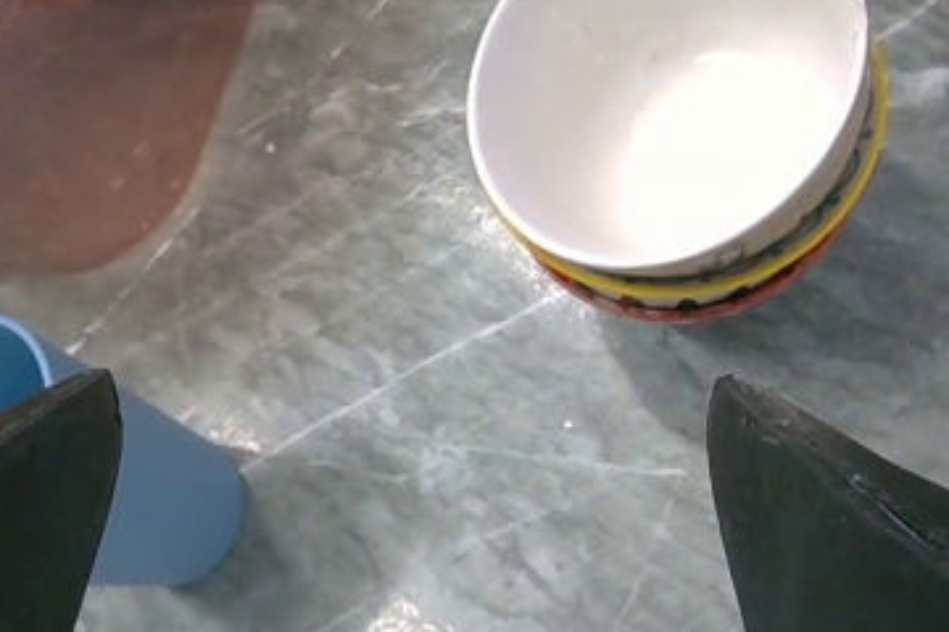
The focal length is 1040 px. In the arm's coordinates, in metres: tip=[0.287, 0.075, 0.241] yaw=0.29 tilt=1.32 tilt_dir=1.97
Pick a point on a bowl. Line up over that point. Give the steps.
Bowl: at (668, 93)
Where the gripper would land: (700, 594)
Gap right in the picture ≈ 0.016 m, after correcting for the viewing angle (in raw pixels, the point is left of the landing spot)
Gap up in the picture ≈ 0.150 m
Picture right, in the arm's axes = (cos(yaw), sin(yaw)) = (cos(0.29), sin(0.29)) = (0.958, 0.286)
Picture up, in the arm's axes = (-sin(yaw), cos(yaw)) = (-0.286, 0.958)
Move = gap right · picture right + gap up · picture up = 0.016 · (0.958, 0.286) + 0.150 · (-0.286, 0.958) = (-0.028, 0.148) m
Goal = tip + move = (0.287, 0.075) + (-0.028, 0.148) = (0.259, 0.223) m
Length of the move = √((-0.028)² + 0.148²) = 0.151 m
Lined up to begin with (within 0.02 m)? 0.151 ≥ 0.02, so no
